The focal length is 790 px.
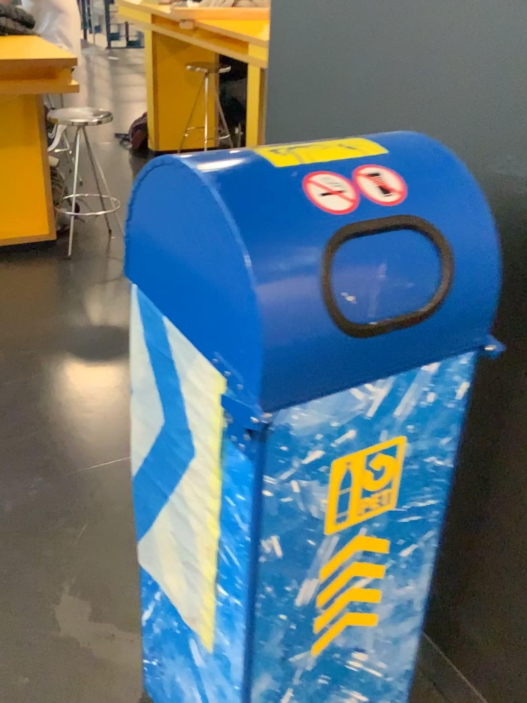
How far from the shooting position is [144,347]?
110 centimetres

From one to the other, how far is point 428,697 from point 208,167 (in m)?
1.17

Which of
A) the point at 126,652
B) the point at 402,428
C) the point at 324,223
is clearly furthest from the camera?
the point at 126,652

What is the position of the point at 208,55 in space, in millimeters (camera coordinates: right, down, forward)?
(-309, -1667, 4493)

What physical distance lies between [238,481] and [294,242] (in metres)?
0.31

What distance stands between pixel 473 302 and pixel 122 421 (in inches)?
61.6

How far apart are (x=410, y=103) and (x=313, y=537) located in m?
0.76

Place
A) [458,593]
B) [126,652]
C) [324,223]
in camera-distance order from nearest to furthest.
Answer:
1. [324,223]
2. [458,593]
3. [126,652]

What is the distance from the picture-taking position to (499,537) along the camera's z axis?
4.46 ft

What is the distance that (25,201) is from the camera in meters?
3.63

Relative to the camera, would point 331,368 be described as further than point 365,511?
No

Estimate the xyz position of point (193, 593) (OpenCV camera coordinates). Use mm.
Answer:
(-109, 378, 1235)

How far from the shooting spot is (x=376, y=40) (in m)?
1.41

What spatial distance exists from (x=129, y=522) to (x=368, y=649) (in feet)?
2.19

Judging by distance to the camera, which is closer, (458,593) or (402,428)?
(402,428)

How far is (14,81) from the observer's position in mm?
2889

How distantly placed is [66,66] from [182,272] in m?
2.28

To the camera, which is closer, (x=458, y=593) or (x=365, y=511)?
(x=365, y=511)

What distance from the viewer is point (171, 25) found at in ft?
15.0

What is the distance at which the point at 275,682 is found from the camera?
116cm

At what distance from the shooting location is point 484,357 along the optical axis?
1083 mm

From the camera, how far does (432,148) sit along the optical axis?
1.05 m

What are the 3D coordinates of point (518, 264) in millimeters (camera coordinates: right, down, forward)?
(384, -131, 1185)
